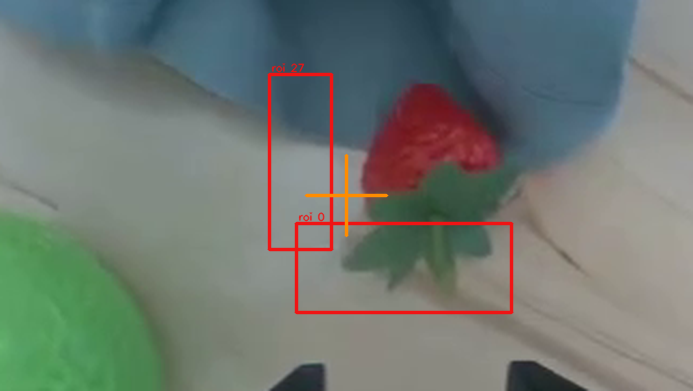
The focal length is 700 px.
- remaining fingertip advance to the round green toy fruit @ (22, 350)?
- 27 millimeters.
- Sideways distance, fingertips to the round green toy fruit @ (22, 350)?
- Left: 76 millimeters.
